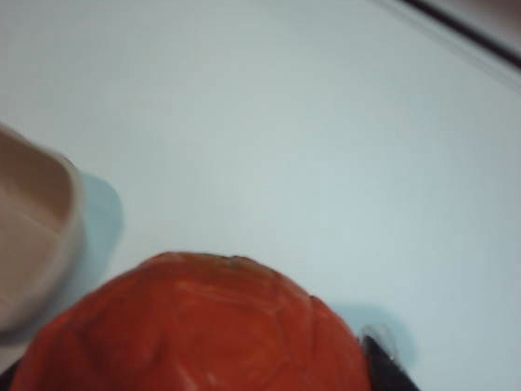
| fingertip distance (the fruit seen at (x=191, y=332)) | 0.031 m |
